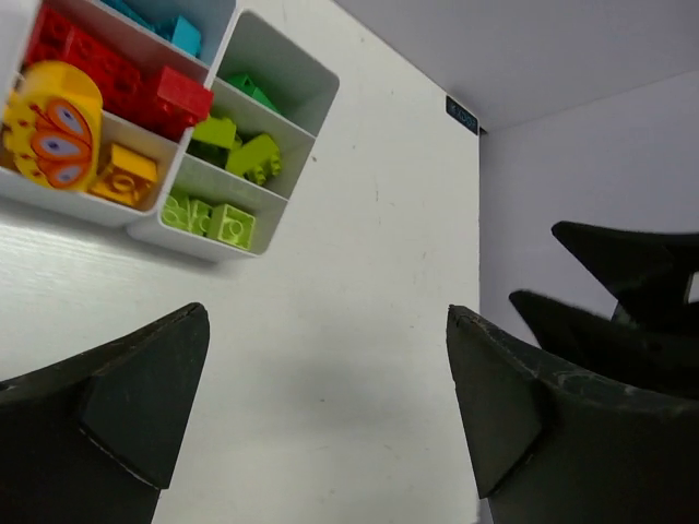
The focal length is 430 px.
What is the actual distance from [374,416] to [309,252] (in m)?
0.223

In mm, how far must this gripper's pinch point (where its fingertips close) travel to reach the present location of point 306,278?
327

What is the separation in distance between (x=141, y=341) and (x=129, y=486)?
33 millimetres

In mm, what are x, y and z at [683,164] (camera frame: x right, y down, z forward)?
(496, -148, 615)

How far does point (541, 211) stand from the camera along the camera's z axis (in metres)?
0.749

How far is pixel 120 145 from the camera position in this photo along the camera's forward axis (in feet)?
0.952

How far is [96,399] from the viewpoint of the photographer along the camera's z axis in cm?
8.3

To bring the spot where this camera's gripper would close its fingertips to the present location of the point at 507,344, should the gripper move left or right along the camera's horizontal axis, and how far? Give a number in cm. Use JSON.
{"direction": "right", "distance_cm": 4.6}

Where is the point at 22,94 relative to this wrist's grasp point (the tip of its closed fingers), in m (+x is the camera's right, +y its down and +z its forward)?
(-0.156, -0.103, 0.065)

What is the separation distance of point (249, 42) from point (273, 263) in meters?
0.211

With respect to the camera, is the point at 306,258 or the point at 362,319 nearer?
the point at 306,258

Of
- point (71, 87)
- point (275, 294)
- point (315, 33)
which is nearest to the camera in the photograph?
point (71, 87)

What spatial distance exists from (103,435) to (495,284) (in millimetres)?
774

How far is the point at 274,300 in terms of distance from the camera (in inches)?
17.47

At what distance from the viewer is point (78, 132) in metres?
0.229

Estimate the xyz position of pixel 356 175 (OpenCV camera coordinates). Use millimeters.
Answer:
(19, -116, 546)

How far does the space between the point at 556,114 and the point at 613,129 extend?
103 mm

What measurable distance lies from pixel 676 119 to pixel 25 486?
2.703 feet

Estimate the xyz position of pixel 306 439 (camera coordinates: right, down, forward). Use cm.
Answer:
(-3.7, 18.5, 45.7)

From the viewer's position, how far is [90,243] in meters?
0.328

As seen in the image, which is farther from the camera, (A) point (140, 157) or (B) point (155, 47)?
(A) point (140, 157)

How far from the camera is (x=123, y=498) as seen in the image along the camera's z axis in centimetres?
9.3

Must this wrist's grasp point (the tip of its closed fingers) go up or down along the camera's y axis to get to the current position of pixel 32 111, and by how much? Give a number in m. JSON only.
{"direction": "up", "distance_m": 0.095}

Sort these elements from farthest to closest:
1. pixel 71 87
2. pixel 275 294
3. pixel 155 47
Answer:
pixel 275 294
pixel 155 47
pixel 71 87

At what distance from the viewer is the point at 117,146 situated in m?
0.288

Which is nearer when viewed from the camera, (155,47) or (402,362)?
(155,47)

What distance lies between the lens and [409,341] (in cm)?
59.5
